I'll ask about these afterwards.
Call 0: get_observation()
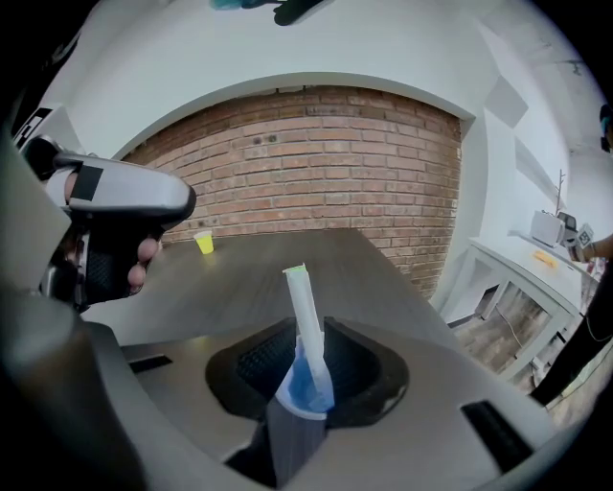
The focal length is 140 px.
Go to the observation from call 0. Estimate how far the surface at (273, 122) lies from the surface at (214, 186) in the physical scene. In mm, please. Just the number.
415

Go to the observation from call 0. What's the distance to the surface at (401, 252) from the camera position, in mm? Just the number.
743

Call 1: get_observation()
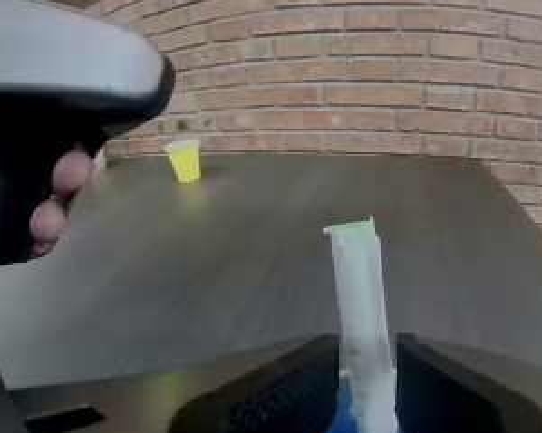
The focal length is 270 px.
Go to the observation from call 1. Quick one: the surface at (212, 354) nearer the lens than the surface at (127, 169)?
yes

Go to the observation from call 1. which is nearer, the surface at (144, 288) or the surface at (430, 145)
surface at (144, 288)

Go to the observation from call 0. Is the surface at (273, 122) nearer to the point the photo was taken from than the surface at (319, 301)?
no

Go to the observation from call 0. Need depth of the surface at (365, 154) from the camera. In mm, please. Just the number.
566

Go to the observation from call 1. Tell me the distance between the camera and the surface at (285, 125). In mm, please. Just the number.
688

